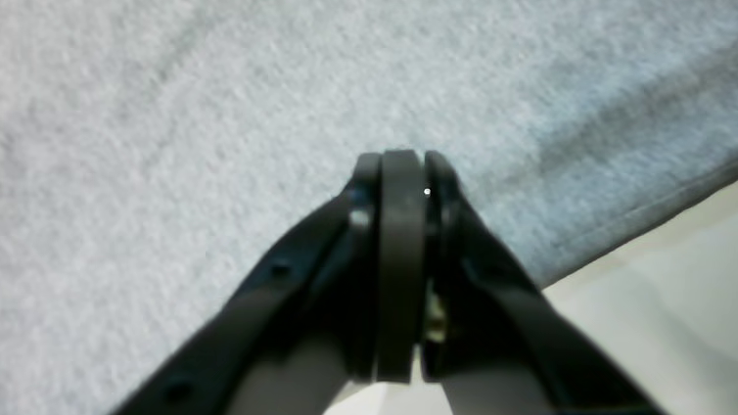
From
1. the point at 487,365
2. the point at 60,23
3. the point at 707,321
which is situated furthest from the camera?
the point at 60,23

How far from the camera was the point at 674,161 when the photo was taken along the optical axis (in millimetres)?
179

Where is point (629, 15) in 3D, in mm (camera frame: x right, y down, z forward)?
(99, -73, 197)

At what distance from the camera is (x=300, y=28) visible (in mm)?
224

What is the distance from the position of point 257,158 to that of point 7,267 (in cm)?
10.4

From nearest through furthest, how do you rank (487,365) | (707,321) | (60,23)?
1. (487,365)
2. (707,321)
3. (60,23)

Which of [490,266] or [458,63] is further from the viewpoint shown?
[458,63]

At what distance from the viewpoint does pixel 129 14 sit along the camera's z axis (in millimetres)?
239

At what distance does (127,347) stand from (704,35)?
9.32 inches

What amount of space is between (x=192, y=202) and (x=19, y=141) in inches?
3.28

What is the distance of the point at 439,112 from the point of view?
0.667 ft

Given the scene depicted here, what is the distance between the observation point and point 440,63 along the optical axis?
210mm

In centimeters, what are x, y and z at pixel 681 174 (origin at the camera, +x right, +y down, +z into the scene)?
(10.9, -1.1, 17.8)

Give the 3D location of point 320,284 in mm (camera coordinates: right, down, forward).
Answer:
(-8, 12, 86)

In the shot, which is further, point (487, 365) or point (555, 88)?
point (555, 88)

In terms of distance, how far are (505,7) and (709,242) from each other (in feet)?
0.384

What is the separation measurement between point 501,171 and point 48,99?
189 millimetres

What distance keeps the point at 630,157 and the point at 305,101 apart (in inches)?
4.88

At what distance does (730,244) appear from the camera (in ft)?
0.564

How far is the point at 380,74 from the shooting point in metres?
0.212

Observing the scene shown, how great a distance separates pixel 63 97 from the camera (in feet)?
0.759

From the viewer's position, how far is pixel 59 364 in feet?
0.648
